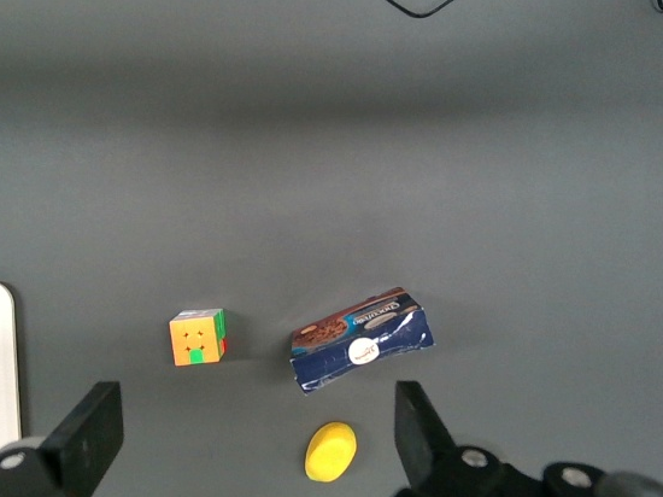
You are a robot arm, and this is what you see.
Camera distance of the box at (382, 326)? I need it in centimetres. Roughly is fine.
about 53 cm
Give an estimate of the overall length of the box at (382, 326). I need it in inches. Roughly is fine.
about 6 in
